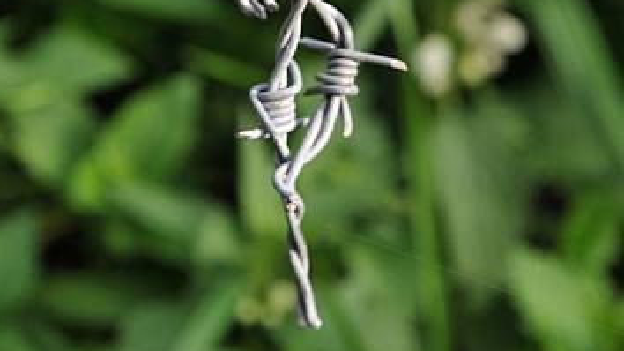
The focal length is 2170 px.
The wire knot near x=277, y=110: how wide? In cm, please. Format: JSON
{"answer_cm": 1.0}
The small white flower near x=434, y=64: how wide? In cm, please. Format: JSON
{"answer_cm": 1.2}
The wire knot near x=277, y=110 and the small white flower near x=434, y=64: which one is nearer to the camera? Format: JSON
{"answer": "wire knot"}
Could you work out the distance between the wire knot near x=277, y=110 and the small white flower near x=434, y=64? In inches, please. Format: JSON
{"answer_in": 9.4}
